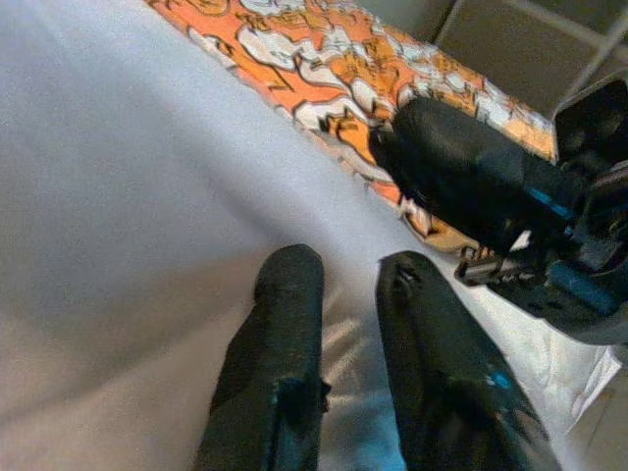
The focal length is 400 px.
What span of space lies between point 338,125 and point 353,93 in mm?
130

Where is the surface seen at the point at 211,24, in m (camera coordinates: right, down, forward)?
(-0.192, -0.386, 0.716)

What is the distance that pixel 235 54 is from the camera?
0.655m

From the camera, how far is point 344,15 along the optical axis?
1059 mm

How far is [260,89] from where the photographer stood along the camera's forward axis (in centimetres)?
59.2

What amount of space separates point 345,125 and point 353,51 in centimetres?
36.3

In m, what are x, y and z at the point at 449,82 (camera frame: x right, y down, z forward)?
(0.313, -0.364, 0.935)

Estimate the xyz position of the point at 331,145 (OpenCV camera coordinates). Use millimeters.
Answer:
(18, -121, 531)

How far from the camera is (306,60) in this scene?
2.379ft

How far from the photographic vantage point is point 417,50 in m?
1.046

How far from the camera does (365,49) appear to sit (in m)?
0.886

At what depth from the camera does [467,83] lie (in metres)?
0.985

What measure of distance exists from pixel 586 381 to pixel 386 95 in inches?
20.98

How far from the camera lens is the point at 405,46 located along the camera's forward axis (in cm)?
104.4

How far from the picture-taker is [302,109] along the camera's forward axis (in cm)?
57.7
